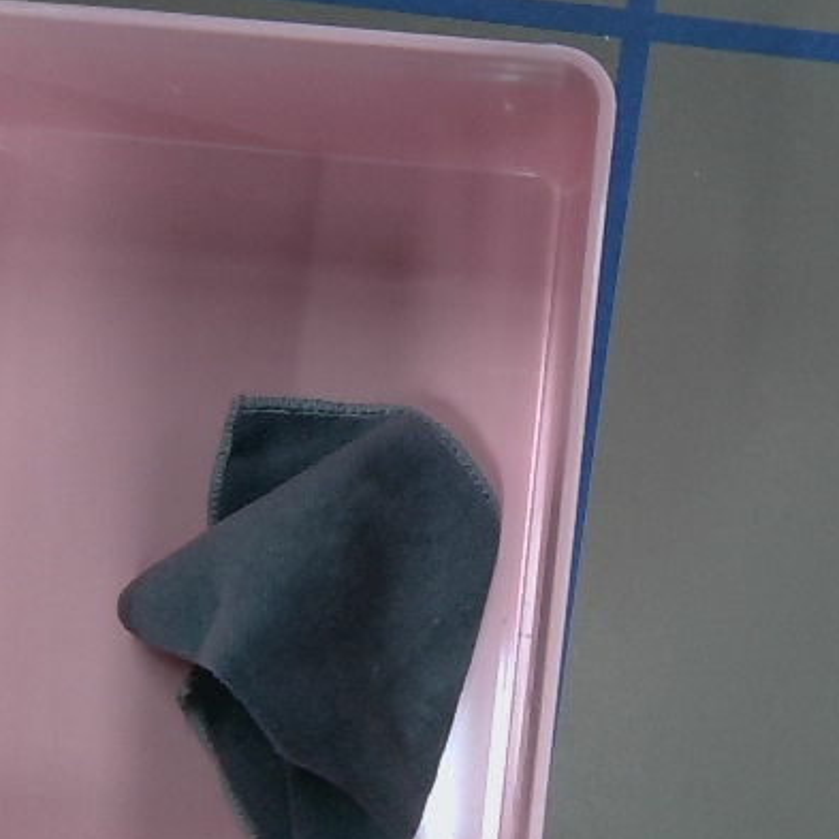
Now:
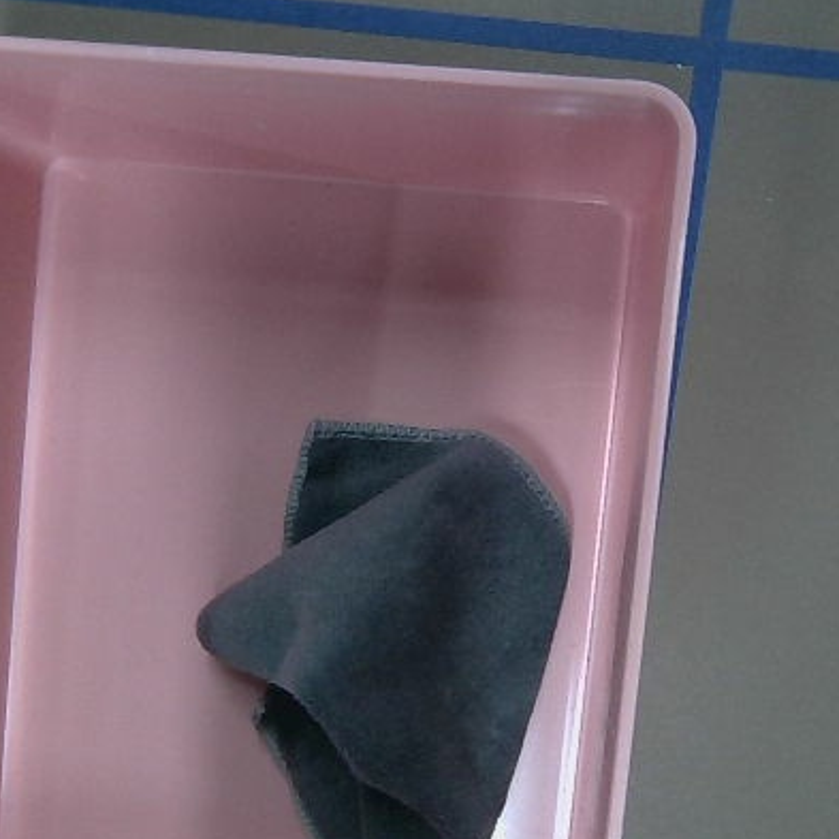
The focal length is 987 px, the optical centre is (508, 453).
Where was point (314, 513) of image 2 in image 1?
[239, 490]
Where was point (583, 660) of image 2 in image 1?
[514, 636]
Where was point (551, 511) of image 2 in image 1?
[480, 486]
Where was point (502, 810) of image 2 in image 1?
[433, 786]
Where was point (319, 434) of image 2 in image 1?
[243, 409]
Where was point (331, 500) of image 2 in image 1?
[256, 476]
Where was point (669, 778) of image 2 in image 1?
[600, 751]
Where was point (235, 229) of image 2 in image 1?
[155, 199]
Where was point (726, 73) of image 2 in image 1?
[654, 45]
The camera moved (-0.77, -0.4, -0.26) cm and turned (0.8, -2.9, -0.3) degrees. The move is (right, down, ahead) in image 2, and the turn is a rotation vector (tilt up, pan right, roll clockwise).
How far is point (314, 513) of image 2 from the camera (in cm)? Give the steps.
In image 1: (239, 490)
Lens distortion: small
Corrected for the turn = (239, 490) rotated by (-0.8, 2.9, 0.3) degrees = (292, 502)
Parallax in x = 292 - 314 = -22 px
Pixels from centre = 292 - 508 = -216 px
Depth = (focal length * move right - pixels from centre * move ahead) / parallax = (987 * (-0.77) - (-216) * (-0.26)) / (-22) = (-759.99 - 56.16) / (-22) = -816.15 / (-22) = 37.1 cm
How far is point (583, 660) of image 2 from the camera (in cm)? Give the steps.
In image 1: (514, 636)
Lens distortion: small
Corrected for the turn = (514, 636) rotated by (-0.8, 2.9, 0.3) degrees = (563, 651)
Parallax in x = 563 - 583 = -20 px
Pixels from centre = 563 - 508 = 55 px
Depth = (focal length * move right - pixels from centre * move ahead) / parallax = (987 * (-0.77) - 55 * (-0.26)) / (-20) = (-759.99 - (-14.3)) / (-20) = -745.69 / (-20) = 37.3 cm
